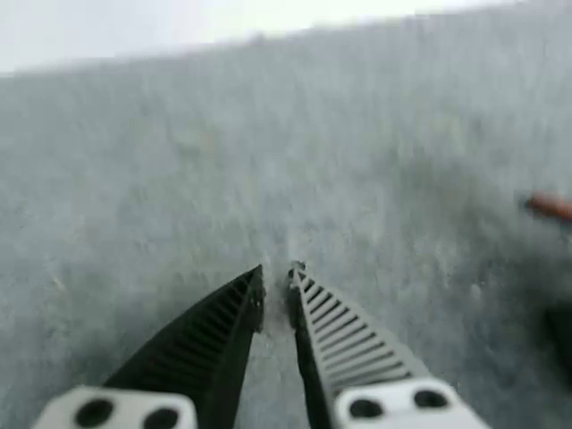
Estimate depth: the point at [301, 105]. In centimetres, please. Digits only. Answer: 32.6
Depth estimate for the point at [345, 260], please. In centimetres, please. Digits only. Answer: 22.0
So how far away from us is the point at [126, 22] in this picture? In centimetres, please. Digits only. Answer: 40.8
